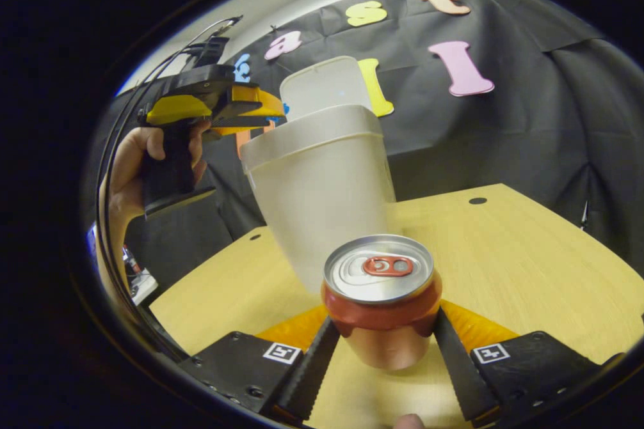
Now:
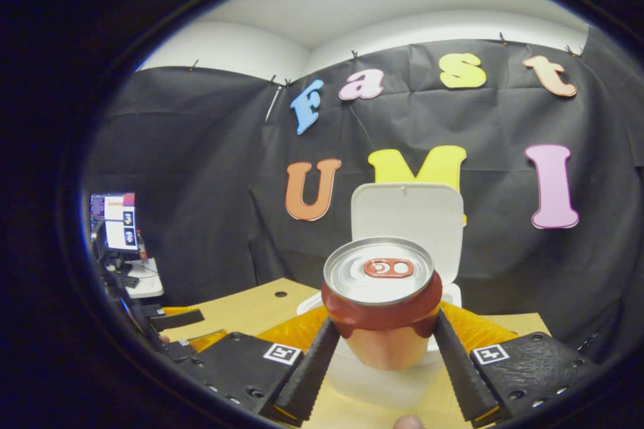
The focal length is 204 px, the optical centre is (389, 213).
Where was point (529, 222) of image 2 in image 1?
[448, 93]
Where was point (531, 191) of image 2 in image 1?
[441, 73]
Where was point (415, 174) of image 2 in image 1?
hidden
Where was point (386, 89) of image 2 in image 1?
[304, 41]
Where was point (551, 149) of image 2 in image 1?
[450, 44]
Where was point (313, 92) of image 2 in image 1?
[242, 64]
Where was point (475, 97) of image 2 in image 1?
[379, 27]
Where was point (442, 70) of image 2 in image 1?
[349, 16]
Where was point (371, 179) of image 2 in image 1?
hidden
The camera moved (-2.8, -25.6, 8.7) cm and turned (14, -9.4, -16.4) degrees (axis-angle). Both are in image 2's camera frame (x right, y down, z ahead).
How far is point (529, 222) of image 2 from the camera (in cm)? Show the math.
In image 1: (448, 93)
Lens distortion: too large to triangulate
Depth by eye ≈ 52.6 cm
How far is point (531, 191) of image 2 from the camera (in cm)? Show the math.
In image 1: (441, 73)
Lens distortion: too large to triangulate
Depth by eye ≈ 52.3 cm
